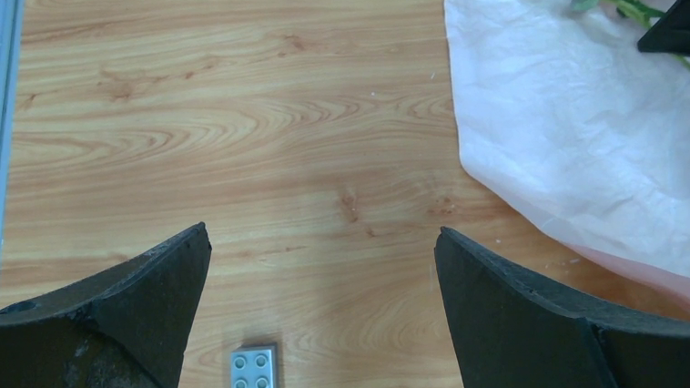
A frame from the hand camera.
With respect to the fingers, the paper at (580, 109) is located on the right.
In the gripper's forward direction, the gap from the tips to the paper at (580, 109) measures 226 mm.
